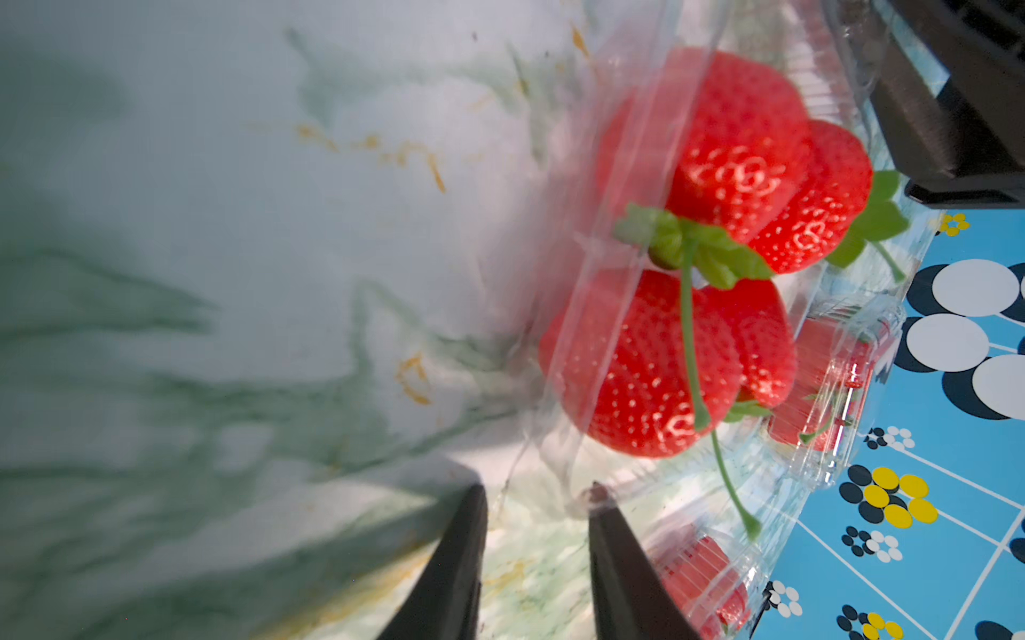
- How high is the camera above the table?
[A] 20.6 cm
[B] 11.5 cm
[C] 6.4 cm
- C
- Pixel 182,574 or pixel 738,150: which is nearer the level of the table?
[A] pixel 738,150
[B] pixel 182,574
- B
